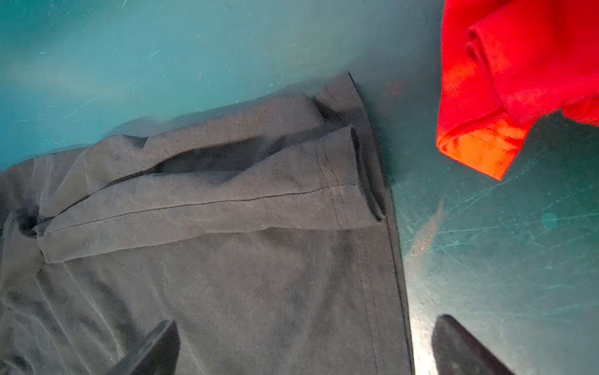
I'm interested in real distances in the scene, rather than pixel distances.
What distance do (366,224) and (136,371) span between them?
0.126 meters

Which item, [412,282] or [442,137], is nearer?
[442,137]

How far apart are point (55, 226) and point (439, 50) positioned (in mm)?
403

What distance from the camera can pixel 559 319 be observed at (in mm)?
151

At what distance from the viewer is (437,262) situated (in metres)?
0.174

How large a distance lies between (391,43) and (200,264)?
0.226 m

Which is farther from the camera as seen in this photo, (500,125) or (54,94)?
(54,94)

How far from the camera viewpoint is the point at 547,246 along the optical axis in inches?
5.99

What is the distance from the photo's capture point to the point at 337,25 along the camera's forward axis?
194 millimetres

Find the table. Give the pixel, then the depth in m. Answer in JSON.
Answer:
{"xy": [420, 290], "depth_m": 0.178}

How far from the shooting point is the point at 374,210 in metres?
0.158

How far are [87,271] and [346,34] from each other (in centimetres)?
36.2

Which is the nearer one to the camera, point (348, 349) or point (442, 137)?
point (442, 137)

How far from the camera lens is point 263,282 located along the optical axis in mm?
221

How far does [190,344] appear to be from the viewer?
256mm

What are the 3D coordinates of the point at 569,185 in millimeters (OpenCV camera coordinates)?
(143, -1, 148)

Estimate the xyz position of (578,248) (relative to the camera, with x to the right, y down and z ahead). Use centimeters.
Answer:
(14.7, 3.0, 14.7)

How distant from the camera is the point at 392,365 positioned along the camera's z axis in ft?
0.607
